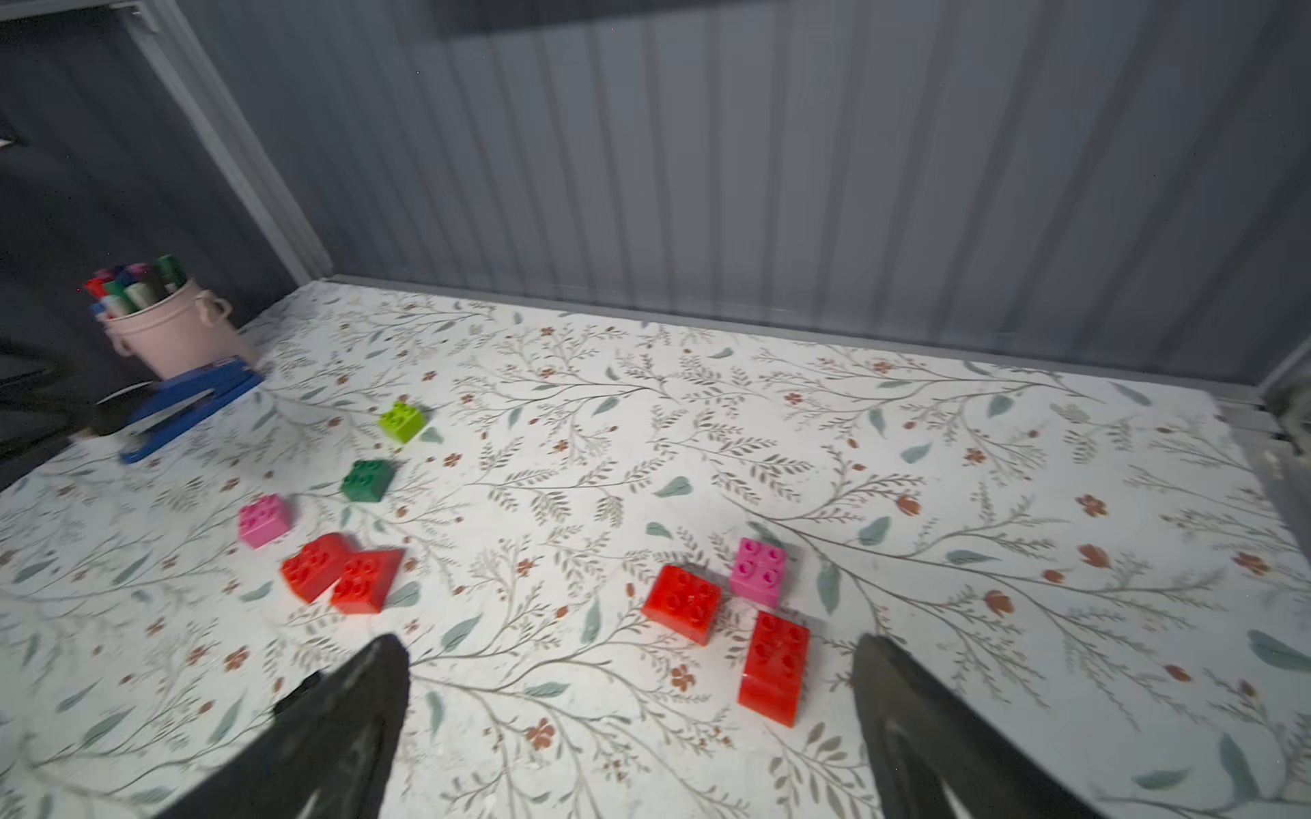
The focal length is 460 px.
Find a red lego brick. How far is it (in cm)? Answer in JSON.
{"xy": [680, 607], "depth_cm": 29.9}
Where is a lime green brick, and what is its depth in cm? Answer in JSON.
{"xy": [403, 422], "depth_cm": 46.7}
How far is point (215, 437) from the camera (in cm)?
51.8
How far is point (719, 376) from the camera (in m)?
0.476
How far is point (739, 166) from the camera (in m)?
0.433
